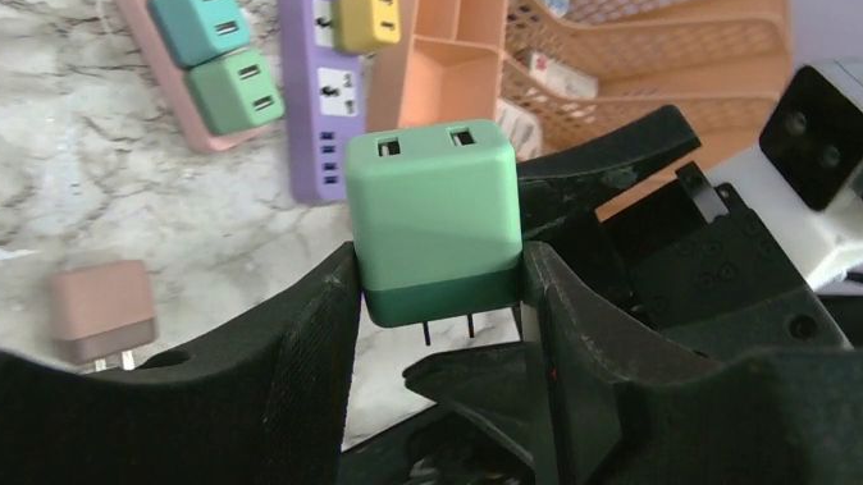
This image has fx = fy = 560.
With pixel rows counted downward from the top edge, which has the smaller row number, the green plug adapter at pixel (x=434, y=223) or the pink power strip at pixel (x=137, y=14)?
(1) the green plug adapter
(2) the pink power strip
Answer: 2
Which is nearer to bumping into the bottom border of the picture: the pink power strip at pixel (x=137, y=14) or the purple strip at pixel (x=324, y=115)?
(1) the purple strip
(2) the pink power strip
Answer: 1
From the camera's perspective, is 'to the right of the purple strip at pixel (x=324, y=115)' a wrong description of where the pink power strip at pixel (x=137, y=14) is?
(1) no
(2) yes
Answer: 2
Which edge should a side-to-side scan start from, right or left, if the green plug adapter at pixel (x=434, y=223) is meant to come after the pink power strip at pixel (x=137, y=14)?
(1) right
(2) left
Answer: 2
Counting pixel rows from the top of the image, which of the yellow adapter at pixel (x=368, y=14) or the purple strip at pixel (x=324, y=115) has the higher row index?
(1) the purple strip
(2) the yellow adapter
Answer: 1
